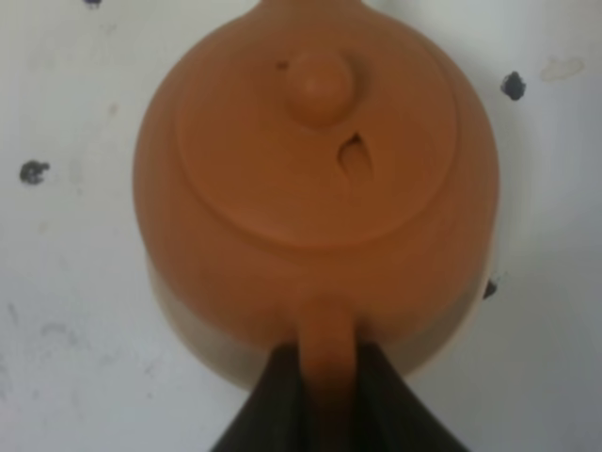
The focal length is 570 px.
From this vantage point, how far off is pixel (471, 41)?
approximately 19.9 centimeters
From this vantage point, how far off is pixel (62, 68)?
approximately 21.1 centimeters
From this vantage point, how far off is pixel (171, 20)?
approximately 21.1 centimeters
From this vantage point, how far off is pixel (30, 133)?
approximately 20.6 centimeters
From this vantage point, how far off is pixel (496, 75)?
approximately 19.6 centimeters
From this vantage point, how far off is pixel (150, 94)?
approximately 20.5 centimeters
